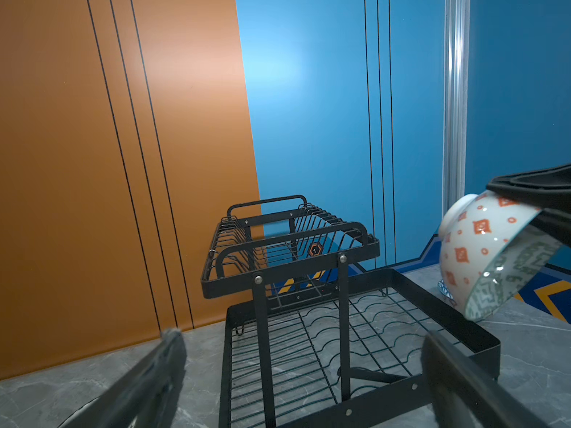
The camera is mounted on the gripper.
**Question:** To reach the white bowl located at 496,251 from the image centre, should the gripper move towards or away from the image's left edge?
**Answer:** away from

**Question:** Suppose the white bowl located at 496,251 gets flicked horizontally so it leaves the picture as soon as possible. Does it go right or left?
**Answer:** right

